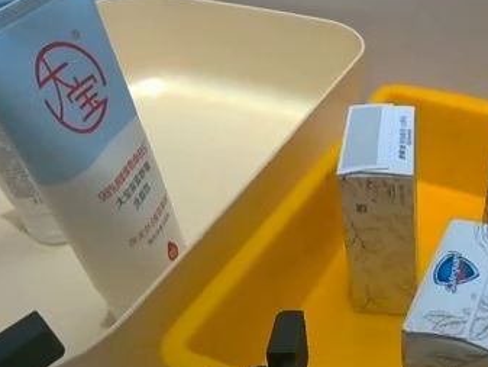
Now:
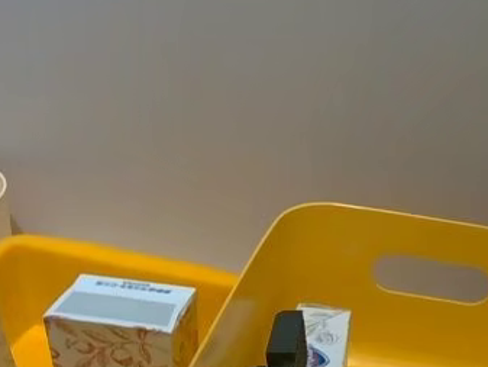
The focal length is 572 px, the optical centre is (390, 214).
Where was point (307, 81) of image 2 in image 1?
out of view
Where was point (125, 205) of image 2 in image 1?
[460, 63]
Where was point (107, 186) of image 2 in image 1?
[445, 43]
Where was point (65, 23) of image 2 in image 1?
out of view
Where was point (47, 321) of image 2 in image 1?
out of view
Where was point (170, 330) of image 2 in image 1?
out of view
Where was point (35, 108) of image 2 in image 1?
out of view
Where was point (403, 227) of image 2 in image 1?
out of view
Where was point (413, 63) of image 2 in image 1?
out of view
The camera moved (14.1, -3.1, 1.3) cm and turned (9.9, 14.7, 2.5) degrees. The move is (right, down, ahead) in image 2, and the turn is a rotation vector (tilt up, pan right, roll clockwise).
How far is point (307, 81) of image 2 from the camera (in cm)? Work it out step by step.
In image 1: out of view, so can't triangulate
Depth by eye ≈ 37.5 cm
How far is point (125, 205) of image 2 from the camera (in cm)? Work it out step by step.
In image 1: (460, 63)
Lens distortion: small
Corrected for the turn = (460, 63) rotated by (-9.9, -14.7, -2.5) degrees = (308, 166)
Parallax in x = 308 − 125 = 183 px
Pixels from centre = 308 − 390 = -82 px
Depth = (focal length × move right − pixels from centre × move ahead) / parallax = (572 × 14.1 − (-82) × 1.3) / 183 = (8065.2 − (-106.6)) / 183 = 8171.8 / 183 = 44.7 cm
